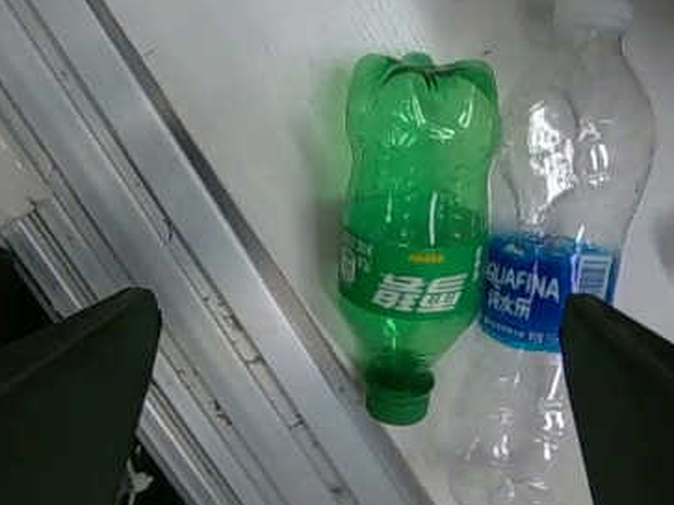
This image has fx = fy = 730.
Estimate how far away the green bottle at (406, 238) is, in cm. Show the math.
Real size ≈ 5.7 cm
Edge pixels: (341, 236), (484, 242)
Size in the image = √((484 − 341)² + (242 − 236)²) = 143 px
Distance = focal length × real size ÷ size in the image = 730 × 5.7 ÷ 143 = 29.1 cm
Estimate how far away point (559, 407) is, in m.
0.31
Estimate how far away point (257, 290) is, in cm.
33.7
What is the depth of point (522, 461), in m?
0.31
